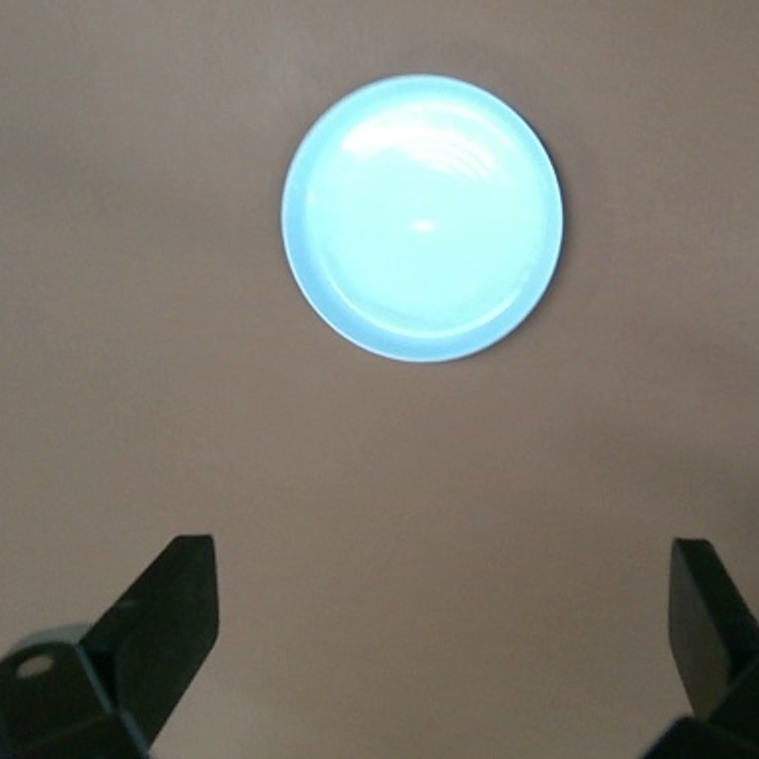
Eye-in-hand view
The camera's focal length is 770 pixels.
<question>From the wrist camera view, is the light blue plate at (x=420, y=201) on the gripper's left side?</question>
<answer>yep</answer>
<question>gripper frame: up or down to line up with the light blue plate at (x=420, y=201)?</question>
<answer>up</answer>
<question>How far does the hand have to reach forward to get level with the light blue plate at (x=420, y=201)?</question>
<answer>357 millimeters</answer>
